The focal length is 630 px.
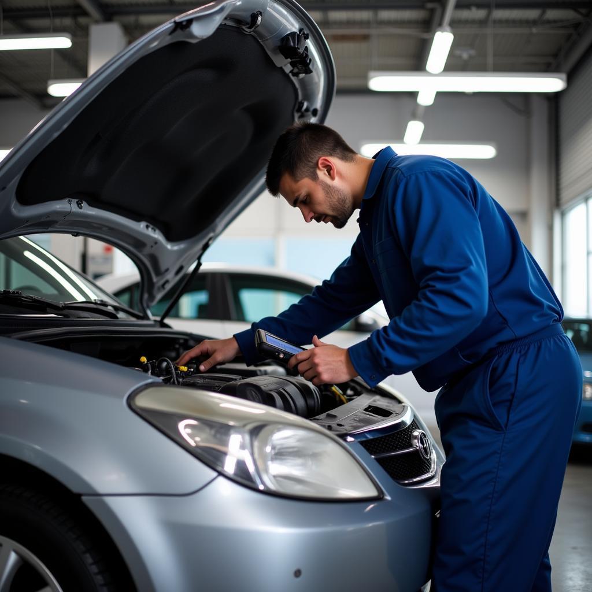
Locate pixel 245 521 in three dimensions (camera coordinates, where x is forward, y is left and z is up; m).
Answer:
(1.12, 0.09, -0.40)

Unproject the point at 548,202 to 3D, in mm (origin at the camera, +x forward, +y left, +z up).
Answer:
(11188, -4498, 1661)

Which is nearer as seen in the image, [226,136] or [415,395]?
[226,136]

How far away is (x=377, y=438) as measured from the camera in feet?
5.10

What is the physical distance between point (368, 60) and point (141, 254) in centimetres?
899

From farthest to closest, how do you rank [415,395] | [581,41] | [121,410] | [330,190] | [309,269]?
[309,269] → [581,41] → [415,395] → [330,190] → [121,410]

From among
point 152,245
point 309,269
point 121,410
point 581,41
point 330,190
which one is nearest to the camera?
point 121,410

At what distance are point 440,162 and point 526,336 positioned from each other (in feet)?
1.53

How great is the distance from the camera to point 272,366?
2.96 m

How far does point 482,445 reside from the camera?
1.42m

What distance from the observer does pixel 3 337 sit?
139 cm

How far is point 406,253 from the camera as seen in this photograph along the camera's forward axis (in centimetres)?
154

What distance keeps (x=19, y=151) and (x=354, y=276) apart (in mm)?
1066

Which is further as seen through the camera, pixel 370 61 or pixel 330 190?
pixel 370 61

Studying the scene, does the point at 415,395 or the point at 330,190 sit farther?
the point at 415,395

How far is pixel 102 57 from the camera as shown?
8.78 metres

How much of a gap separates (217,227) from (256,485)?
5.68 feet

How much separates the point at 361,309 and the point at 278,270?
8.93 ft

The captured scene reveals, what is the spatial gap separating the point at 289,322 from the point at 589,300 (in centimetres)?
887

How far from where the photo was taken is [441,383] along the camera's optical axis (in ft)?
5.28

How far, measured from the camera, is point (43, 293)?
2.31 metres

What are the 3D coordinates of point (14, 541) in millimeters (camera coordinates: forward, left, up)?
(1230, 551, -481)

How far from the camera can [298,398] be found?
5.66 feet
